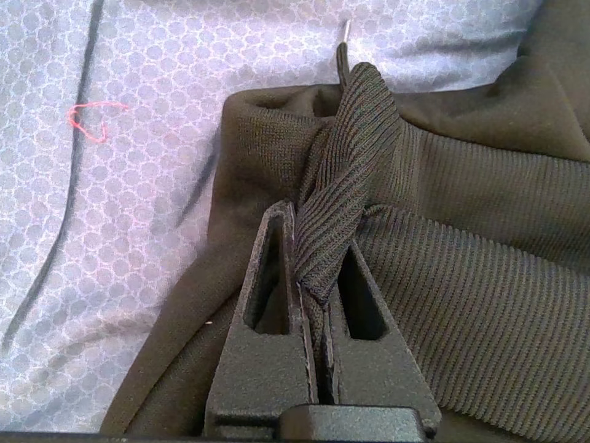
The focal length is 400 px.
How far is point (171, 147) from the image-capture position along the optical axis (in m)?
0.19

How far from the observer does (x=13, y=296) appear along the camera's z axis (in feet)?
0.54

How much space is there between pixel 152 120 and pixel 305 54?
8.9 cm

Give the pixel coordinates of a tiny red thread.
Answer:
(72,120)

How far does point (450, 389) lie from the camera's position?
0.477 feet

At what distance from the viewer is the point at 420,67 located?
0.23 meters

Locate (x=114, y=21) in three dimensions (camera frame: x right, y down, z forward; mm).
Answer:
(-92, -102, 196)

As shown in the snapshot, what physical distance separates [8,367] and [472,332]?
7.36 inches

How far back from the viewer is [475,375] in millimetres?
144

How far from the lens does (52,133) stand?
0.592 feet

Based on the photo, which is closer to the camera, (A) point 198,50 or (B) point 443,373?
(B) point 443,373

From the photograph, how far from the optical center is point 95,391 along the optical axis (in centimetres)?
16.4

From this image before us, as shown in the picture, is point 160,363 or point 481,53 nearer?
point 160,363

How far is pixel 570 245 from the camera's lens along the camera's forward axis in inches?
7.53

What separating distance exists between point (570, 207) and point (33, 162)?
247mm

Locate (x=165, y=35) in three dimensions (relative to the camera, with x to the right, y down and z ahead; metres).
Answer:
(-0.067, -0.096, 0.202)

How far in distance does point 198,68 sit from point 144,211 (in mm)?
79
